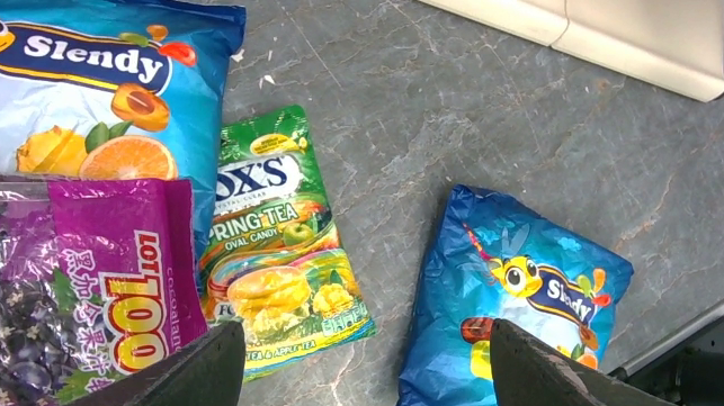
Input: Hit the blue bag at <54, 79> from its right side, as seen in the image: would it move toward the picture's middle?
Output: no
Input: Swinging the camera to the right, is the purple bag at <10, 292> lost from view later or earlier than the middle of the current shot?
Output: earlier
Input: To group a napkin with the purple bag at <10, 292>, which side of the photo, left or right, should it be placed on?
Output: left
